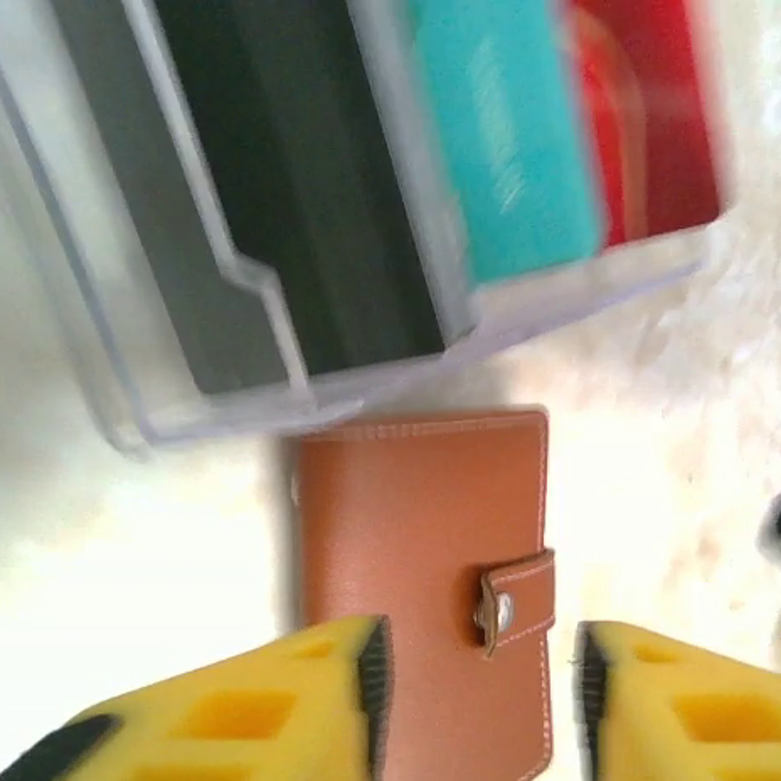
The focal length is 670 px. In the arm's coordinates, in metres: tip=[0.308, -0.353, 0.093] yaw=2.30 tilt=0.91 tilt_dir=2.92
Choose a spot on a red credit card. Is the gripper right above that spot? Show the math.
Red credit card: at (633, 49)
Where the gripper would land: (241, 569)
Offset right in the picture ≈ 0.051 m
Offset up in the picture ≈ 0.110 m
Picture right, in the arm's axes = (cos(yaw), sin(yaw)) = (cos(2.30), sin(2.30)) = (-0.666, 0.746)
Picture up, in the arm's axes = (-sin(yaw), cos(yaw)) = (-0.746, -0.666)
Move = offset right × picture right + offset up × picture up = 0.051 × (-0.666, 0.746) + 0.110 × (-0.746, -0.666) = (-0.116, -0.035) m
Target = tip + move = (0.308, -0.353) + (-0.116, -0.035) = (0.192, -0.388) m
Distance to move = √((-0.116)² + (-0.035)²) = 0.121 m
Lined up (within 0.02 m)? 0.121 ≥ 0.02, so no
